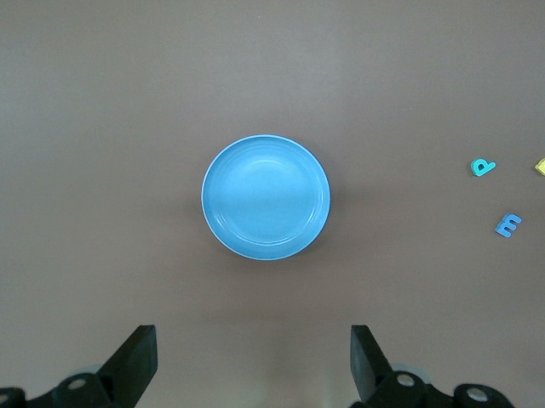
Can you measure the surface at (334, 28) to the surface at (207, 146)? about 25.3 cm
is the camera less than 80 cm away from the surface at (59, 324)
Answer yes or no. yes
What's the camera depth reading for the surface at (296, 149)? about 48.8 cm
Straight-line distance, the surface at (59, 324) to the surface at (215, 82)? about 50.7 cm
For the log: distance between the surface at (296, 149) and the surface at (421, 14)? about 25.7 cm
how far away is the surface at (334, 28) from the camera in this shot about 46.8 cm
Has the surface at (207, 146) got more than 20 cm of space between it and the camera? Answer yes or no. yes
